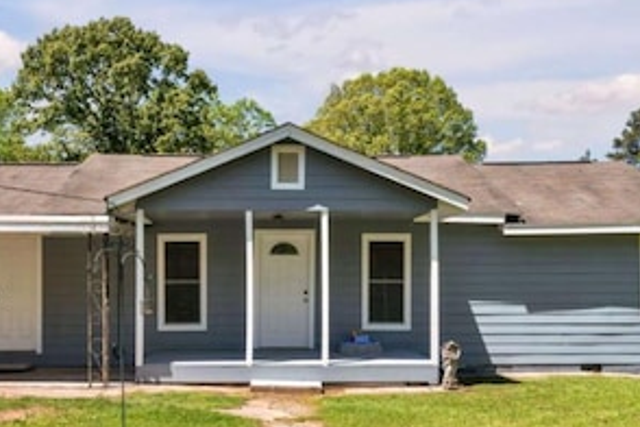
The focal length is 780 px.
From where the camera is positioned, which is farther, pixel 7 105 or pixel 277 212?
pixel 7 105

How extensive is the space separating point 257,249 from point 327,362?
2649 mm

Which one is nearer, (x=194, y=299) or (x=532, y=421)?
(x=532, y=421)

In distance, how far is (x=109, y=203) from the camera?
10922mm

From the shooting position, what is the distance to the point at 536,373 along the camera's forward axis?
13.2 m

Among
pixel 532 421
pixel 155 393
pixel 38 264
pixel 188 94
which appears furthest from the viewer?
pixel 188 94

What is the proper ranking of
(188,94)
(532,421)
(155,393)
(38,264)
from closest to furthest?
(532,421) → (155,393) → (38,264) → (188,94)

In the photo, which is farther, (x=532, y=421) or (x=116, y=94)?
(x=116, y=94)

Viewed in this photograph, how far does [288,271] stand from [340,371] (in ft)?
7.68

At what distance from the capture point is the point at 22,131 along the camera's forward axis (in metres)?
33.8

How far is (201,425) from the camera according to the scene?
8228 mm

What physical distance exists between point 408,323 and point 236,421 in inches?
206

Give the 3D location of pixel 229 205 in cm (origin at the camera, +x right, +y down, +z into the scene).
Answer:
(-133, -10, 1138)

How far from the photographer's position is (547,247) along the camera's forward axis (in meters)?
13.4

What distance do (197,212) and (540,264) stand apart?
5.94 metres

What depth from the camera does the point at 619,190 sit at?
14716 mm

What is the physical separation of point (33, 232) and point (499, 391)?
7.05m

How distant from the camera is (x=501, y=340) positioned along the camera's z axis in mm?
13338

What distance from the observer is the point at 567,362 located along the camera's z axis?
13.4 m

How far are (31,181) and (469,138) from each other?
2914 centimetres

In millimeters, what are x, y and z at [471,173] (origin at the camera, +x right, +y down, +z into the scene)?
(2927, -758, 15591)

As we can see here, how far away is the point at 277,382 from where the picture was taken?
11306 mm

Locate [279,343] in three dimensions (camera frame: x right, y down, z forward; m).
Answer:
(-0.70, 2.22, 13.20)
